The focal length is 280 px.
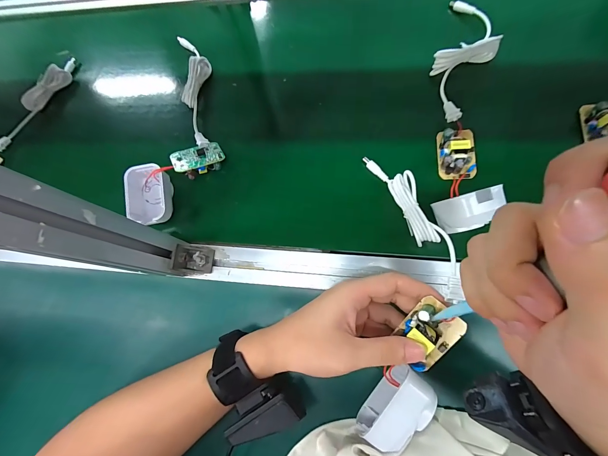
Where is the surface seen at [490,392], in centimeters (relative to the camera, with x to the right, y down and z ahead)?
(11.9, 10.5, 17.6)

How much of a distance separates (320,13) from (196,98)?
260 millimetres

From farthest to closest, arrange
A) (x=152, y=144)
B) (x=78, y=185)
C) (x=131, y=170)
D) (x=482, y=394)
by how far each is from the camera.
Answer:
(x=152, y=144) > (x=78, y=185) > (x=131, y=170) > (x=482, y=394)

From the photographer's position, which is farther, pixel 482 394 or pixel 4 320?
pixel 4 320

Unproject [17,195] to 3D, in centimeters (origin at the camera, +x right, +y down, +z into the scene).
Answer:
(-16.5, -1.9, 15.9)

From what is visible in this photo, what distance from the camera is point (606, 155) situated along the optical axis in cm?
9.7

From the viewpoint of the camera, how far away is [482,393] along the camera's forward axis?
0.18m

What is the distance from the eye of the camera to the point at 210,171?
0.36 metres

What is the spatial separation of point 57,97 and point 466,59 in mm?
618

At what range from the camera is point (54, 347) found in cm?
41.6

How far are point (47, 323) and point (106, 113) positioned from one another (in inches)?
15.65

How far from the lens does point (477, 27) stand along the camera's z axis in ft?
1.21

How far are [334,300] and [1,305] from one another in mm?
443

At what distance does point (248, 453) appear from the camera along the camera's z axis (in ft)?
0.89

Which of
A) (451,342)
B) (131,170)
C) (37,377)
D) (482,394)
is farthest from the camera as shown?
(37,377)

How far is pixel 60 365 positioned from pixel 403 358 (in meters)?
0.51

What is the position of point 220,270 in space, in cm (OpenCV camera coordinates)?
(-9.8, 4.9, 32.3)

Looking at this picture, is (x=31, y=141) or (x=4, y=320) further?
(x=31, y=141)

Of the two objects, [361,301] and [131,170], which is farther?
[131,170]

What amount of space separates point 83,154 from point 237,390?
1.809 ft

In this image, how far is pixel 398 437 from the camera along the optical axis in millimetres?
222

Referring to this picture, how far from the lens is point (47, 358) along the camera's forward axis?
0.41 m

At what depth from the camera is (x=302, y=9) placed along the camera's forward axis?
458mm
